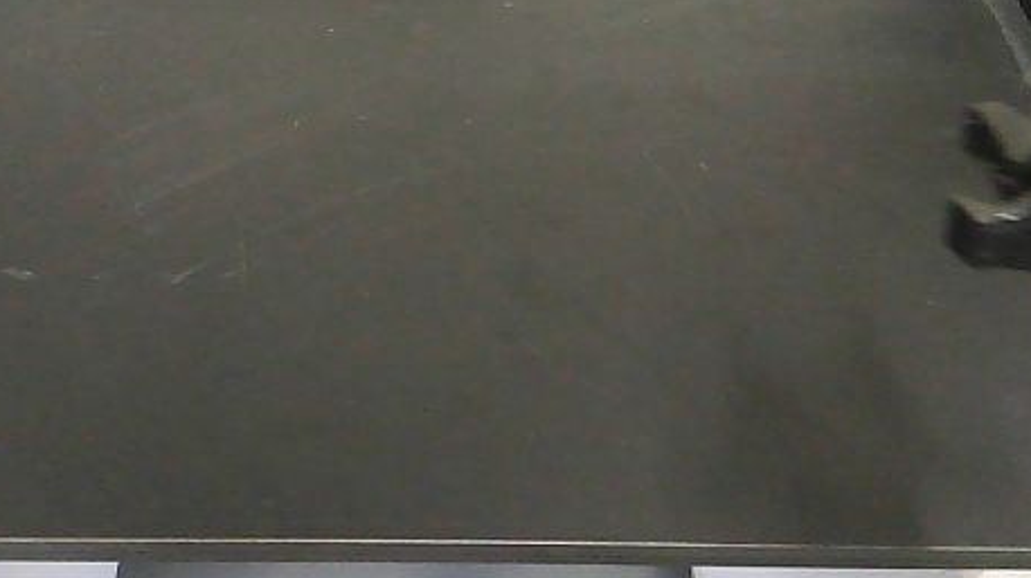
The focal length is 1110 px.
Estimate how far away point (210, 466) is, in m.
0.58
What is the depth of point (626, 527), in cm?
56.3
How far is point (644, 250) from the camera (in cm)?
68.0
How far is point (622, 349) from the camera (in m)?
0.63
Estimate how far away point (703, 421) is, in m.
0.61
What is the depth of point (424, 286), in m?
0.67
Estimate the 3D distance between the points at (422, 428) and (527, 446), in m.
0.06
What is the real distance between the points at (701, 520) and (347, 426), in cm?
19.2
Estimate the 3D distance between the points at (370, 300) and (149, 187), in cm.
17.2
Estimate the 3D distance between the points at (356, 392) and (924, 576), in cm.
38.8
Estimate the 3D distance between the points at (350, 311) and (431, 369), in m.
0.06
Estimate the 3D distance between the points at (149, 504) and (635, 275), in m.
0.31
